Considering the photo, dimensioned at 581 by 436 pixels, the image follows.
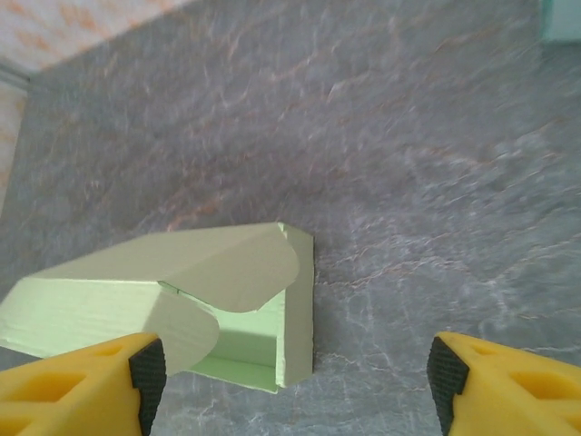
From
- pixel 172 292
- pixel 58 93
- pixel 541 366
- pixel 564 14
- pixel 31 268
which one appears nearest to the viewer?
pixel 541 366

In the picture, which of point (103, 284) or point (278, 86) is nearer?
point (103, 284)

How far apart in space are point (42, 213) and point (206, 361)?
40.6cm

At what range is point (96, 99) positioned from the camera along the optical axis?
19.58 inches

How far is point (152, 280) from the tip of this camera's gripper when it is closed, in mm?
97

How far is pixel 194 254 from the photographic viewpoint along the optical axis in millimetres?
198

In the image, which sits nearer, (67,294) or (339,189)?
(67,294)

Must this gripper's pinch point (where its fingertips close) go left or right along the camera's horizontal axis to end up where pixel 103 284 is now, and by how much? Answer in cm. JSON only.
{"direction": "left", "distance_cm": 9.9}

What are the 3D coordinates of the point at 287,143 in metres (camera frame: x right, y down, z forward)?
(-0.006, -0.060, 0.301)

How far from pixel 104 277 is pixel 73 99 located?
0.471 metres

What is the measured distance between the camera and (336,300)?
254 millimetres

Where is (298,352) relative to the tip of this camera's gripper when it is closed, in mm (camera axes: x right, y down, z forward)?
(2, 58, 146)

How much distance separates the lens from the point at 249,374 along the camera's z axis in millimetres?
258

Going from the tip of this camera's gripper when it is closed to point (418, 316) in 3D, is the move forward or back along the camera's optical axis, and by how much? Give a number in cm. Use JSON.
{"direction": "forward", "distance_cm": 12.9}

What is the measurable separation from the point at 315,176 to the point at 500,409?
0.228 metres

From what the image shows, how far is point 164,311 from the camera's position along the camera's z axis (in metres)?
0.154

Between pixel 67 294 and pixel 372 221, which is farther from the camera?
pixel 372 221

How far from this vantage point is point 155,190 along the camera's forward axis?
0.388m

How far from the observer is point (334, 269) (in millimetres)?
259

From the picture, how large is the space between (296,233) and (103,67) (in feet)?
1.426

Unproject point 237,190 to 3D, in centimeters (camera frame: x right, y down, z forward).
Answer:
(-5.2, -2.2, 32.3)

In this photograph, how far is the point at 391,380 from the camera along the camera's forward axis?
224 mm

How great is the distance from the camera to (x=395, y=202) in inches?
9.56

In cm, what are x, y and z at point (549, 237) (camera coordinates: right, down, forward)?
(14.0, 1.2, 19.3)

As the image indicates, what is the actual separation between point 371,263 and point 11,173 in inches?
26.59

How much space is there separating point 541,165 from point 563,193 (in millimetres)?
19

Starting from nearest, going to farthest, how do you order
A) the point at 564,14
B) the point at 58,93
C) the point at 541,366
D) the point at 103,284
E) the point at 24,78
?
the point at 541,366 → the point at 103,284 → the point at 564,14 → the point at 58,93 → the point at 24,78
